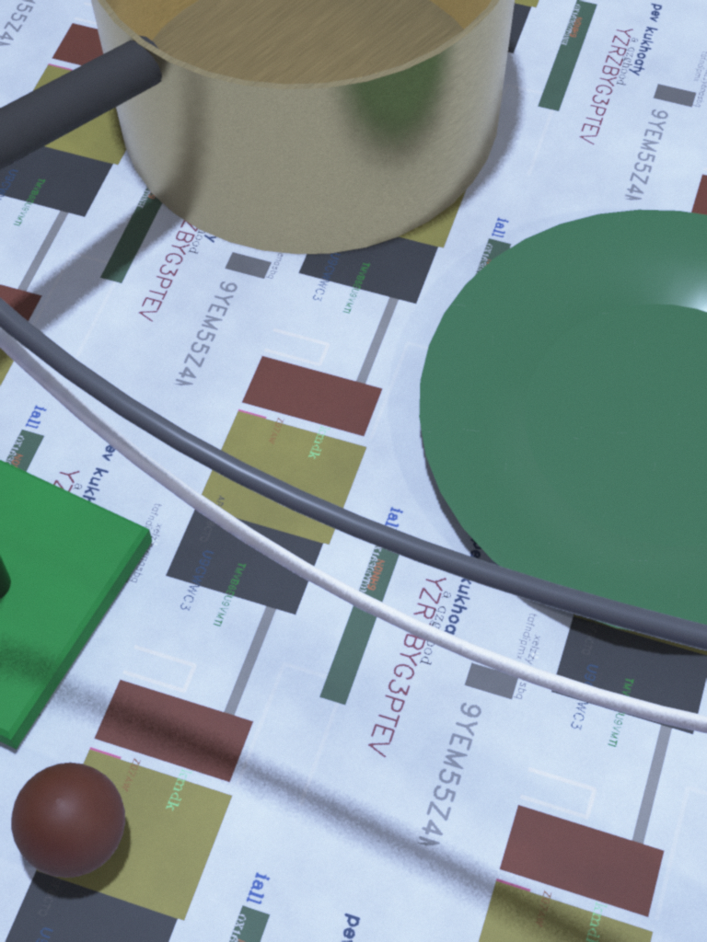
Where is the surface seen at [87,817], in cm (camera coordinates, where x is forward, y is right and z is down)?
(58.9, -9.8, 12.8)

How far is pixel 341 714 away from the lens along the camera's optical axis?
2.133 ft

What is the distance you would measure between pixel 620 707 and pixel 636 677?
200 millimetres

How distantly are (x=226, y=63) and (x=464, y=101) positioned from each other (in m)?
0.163

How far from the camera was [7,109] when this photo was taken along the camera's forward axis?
648mm

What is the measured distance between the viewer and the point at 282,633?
66.9 centimetres

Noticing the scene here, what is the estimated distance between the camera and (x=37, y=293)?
2.492 feet

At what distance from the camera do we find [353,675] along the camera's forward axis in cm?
65.9

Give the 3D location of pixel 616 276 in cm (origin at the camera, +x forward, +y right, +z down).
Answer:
(74.9, 12.4, -9.1)

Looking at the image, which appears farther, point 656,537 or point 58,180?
point 58,180

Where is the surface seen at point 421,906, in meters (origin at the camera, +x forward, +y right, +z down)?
(0.610, 0.026, 0.167)

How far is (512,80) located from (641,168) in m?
0.086

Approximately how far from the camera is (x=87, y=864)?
0.594m

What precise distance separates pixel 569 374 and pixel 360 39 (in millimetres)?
233

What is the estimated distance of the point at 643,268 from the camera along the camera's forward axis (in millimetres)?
751

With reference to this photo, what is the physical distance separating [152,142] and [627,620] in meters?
0.416

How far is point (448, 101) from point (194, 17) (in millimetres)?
199

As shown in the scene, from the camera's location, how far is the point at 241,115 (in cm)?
68.8

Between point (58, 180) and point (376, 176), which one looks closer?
point (376, 176)

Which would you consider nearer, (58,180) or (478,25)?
(478,25)

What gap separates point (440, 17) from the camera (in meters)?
0.844

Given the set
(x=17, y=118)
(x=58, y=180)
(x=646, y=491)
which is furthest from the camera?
(x=58, y=180)

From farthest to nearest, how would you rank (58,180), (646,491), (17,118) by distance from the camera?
(58,180) → (646,491) → (17,118)
